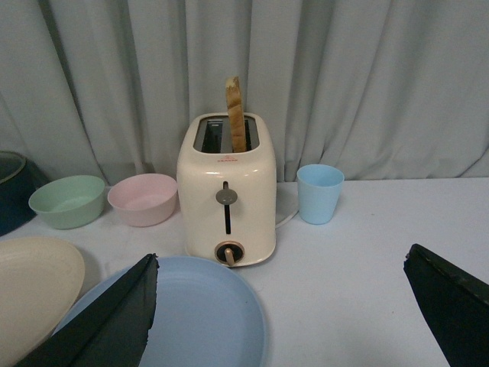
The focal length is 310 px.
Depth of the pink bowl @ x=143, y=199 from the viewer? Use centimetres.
58.2 centimetres.
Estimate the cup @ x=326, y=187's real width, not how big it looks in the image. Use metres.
0.066 metres.
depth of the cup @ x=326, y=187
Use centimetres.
46.9 centimetres.
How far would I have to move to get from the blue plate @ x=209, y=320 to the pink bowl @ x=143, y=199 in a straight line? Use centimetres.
30.0 centimetres.
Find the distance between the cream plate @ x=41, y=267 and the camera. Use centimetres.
43.5 centimetres.
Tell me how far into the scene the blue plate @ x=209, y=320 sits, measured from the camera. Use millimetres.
362 millimetres.
